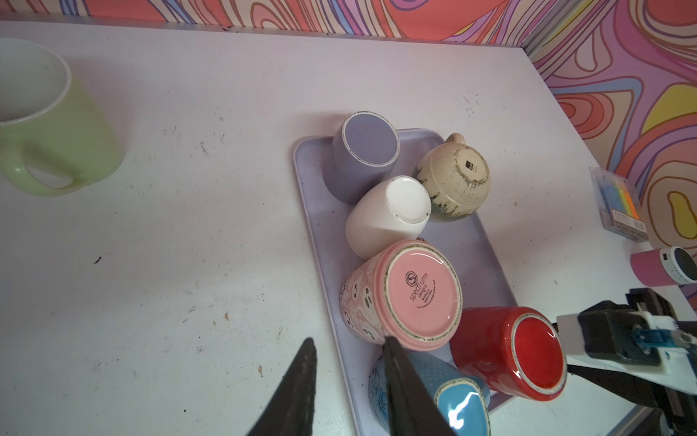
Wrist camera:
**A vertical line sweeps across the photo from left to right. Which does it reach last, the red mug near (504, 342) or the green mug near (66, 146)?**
the red mug

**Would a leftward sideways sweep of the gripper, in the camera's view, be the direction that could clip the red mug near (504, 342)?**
no

